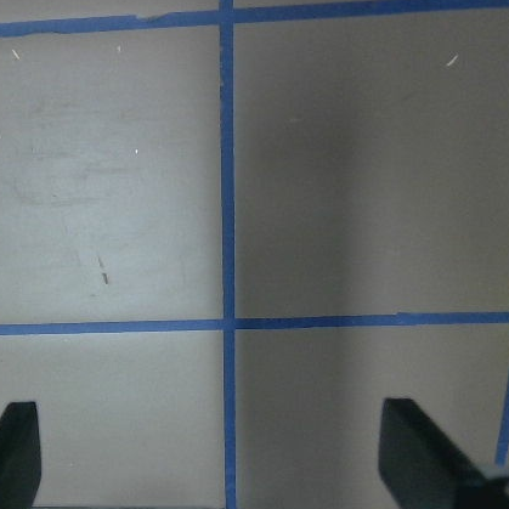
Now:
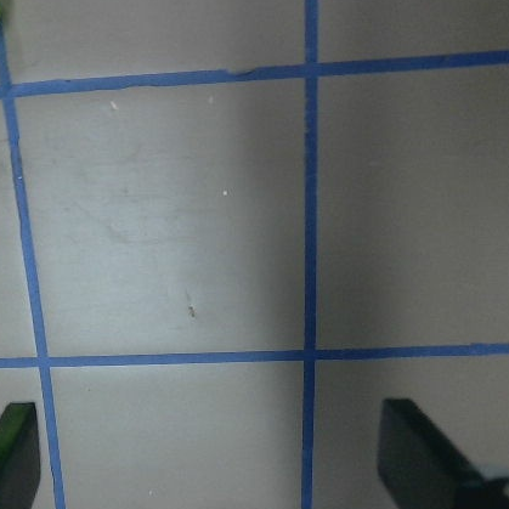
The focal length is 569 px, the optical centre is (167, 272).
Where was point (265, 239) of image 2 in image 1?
[180, 202]
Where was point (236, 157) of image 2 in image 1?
[147, 112]
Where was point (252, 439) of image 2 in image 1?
[173, 411]
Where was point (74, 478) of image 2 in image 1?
out of view
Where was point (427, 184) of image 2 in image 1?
[349, 143]
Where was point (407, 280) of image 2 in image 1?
[330, 246]
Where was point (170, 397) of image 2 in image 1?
[87, 368]
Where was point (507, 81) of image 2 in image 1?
[433, 33]
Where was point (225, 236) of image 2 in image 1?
[138, 198]
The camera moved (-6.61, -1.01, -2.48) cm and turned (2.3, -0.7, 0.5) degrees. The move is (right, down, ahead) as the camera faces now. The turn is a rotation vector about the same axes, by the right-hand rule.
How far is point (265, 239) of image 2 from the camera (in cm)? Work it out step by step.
Match in image 1: (180, 202)
Lens distortion: small
Corrected for the turn = (180, 202) rotated by (-2.3, 0.7, -0.5) degrees = (186, 225)
Parallax in x = 186 - 265 = -79 px
Pixels from centre = 186 - 167 = 19 px
Depth = (focal length * move right - pixels from centre * move ahead) / parallax = (569 * (-6.61) - 19 * (-2.48)) / (-79) = (-3761.09 - (-47.12)) / (-79) = -3713.97 / (-79) = 47.0 cm
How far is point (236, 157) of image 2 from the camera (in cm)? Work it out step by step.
Match in image 1: (147, 112)
Lens distortion: small
Corrected for the turn = (147, 112) rotated by (-2.3, 0.7, -0.5) degrees = (153, 137)
Parallax in x = 153 - 236 = -83 px
Pixels from centre = 153 - 167 = -14 px
Depth = (focal length * move right - pixels from centre * move ahead) / parallax = (569 * (-6.61) - (-14) * (-2.48)) / (-83) = (-3761.09 - 34.72) / (-83) = -3795.81 / (-83) = 45.7 cm
